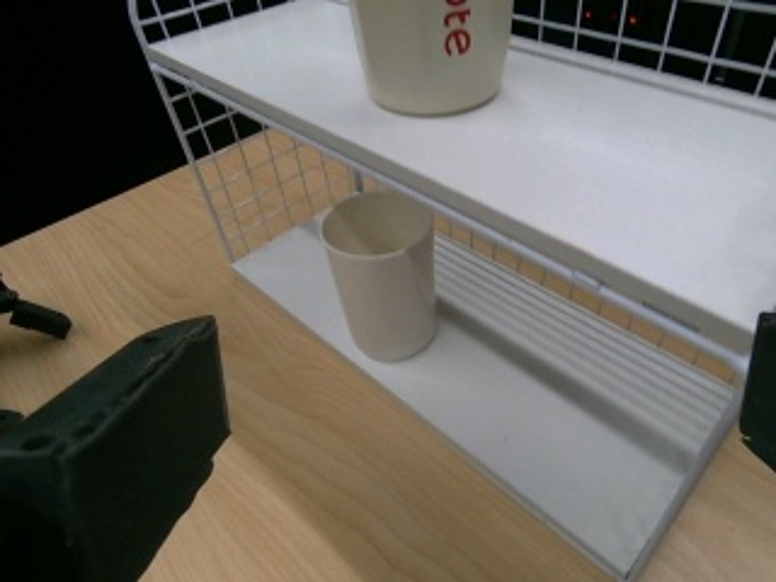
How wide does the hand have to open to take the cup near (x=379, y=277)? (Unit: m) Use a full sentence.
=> To grasp the cup near (x=379, y=277), the gripper must open about 0.063 m.
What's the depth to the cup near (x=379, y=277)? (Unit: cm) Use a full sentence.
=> Seen from the camera, the cup near (x=379, y=277) lies at a depth of 32.1 cm.
